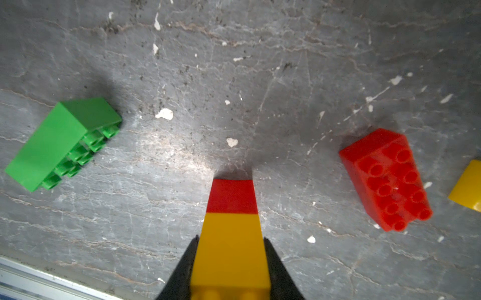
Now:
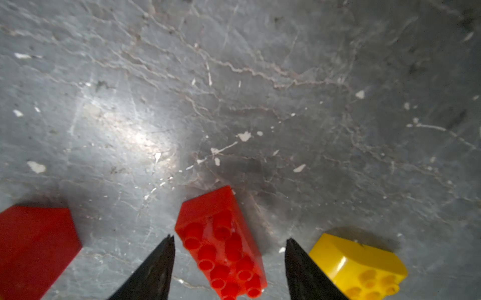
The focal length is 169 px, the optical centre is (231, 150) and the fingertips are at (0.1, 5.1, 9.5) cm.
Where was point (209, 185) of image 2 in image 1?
[362, 131]
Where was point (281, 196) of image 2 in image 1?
[428, 129]
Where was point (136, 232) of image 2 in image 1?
[297, 186]
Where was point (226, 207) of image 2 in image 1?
[394, 140]
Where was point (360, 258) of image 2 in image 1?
out of view
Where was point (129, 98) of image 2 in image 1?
[305, 71]
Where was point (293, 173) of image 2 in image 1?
[440, 104]
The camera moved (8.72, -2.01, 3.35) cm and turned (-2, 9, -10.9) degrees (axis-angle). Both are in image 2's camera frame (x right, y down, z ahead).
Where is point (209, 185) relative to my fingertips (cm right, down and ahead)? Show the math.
In image 1: (362, 131)
Lens distortion: small
Without the rotation = (362, 131) rotated by (2, -9, 10.9) degrees = (326, 148)
Disparity in x = 326 − 209 = 117 px
Pixels from centre = 326 − 231 = 95 px
Depth = (focal length × move right − pixels from centre × move ahead) ÷ disparity = (169 × 8.72 − 95 × 3.35) ÷ 117 = (1473.68 − 318.25) ÷ 117 = 1155.43 ÷ 117 = 9.9 cm
Right of the camera = (x − centre x) × depth ÷ focal length = (209 − 231) × 9.9 ÷ 169 = -1.3 cm
Down from the camera = (y − centre y) × depth ÷ focal length = (185 − 150) × 9.9 ÷ 169 = 2.1 cm
From the fingertips = (right, down, depth) − fingertips = (-1.3, 2.1, 9.9) − (0.1, 5.1, 9.5) = (-1.4, -3.0, 0.4) cm
If I closed now, would that point be between the fingertips? no
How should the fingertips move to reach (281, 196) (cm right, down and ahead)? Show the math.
In image 1: (428, 129)
Lens distortion: small
Without the rotation = (428, 129) rotated by (2, -9, 10.9) degrees = (376, 156)
Disparity in x = 376 − 281 = 95 px
Pixels from centre = 376 − 231 = 145 px
Depth = (focal length × move right − pixels from centre × move ahead) ÷ disparity = (169 × 8.72 − 145 × 3.35) ÷ 95 = (1473.68 − 485.75) ÷ 95 = 987.93 ÷ 95 = 10.4 cm
Right of the camera ≈ 3.0 cm
Down from the camera ≈ 2.7 cm
From the fingertips = (right, down, depth) − fingertips = (3.0, 2.7, 10.4) − (0.1, 5.1, 9.5) = (2.9, -2.4, 0.9) cm
If I closed now, would that point be between the fingertips? no
